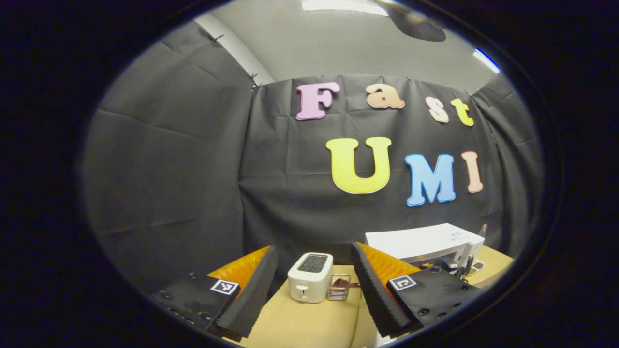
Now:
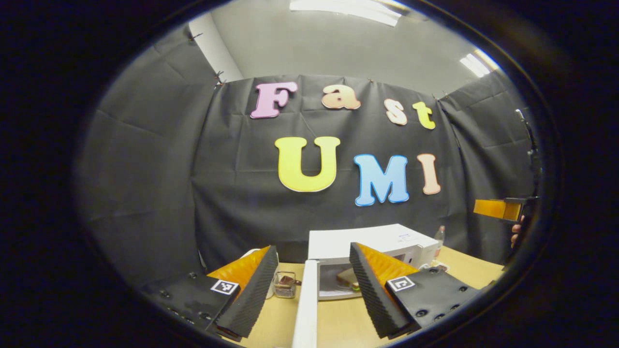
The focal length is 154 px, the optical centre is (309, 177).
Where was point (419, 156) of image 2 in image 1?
[463, 154]
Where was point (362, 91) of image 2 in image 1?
[403, 89]
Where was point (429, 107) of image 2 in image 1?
[465, 103]
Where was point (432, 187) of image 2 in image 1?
[475, 185]
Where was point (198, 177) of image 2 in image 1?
[246, 181]
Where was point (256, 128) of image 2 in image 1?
[303, 130]
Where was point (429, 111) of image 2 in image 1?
[466, 107]
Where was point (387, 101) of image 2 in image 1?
[427, 99]
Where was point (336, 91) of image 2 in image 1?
[379, 90]
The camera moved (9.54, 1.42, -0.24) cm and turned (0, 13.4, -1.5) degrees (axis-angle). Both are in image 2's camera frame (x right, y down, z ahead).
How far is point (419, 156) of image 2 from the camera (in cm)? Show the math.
Same point in image 1: (463, 154)
Lens distortion: too large to triangulate
Depth by eye ≈ 83.0 cm
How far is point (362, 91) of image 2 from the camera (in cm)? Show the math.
Same point in image 1: (403, 89)
Lens distortion: too large to triangulate
Depth by eye ≈ 89.7 cm
